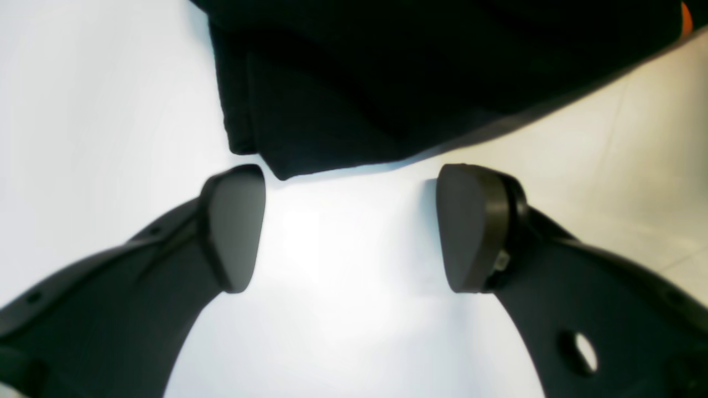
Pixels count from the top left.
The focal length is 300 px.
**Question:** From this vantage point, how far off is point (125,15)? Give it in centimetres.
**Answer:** I'd say 17.0 centimetres.

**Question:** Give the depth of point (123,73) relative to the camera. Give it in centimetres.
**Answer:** 16.9 centimetres or so.

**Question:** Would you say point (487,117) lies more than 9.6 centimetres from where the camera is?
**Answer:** yes

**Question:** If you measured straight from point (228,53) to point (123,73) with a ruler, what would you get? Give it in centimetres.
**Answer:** Close to 7.4 centimetres.

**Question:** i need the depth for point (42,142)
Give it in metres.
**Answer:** Estimated at 0.188 metres.

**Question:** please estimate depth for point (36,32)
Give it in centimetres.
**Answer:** Its depth is about 19.4 centimetres.

